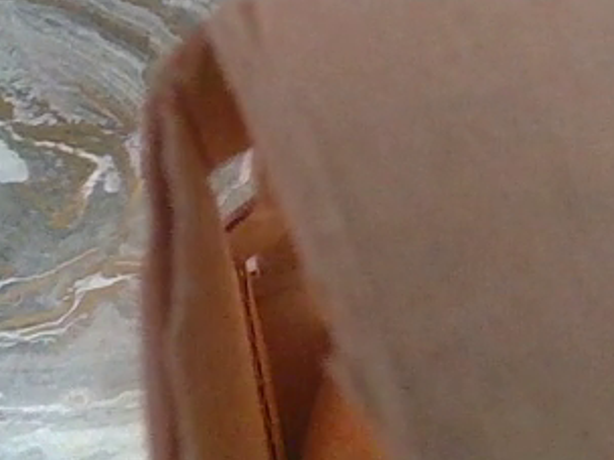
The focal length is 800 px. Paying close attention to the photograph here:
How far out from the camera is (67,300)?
0.539 feet

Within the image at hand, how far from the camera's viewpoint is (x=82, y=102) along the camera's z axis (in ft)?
0.500

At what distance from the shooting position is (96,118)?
15.4 centimetres

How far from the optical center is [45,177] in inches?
6.09

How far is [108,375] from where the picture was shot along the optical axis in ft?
0.568

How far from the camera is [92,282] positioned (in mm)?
165

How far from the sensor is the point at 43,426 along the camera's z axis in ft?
0.564

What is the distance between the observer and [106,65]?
5.97 inches

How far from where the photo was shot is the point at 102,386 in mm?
173
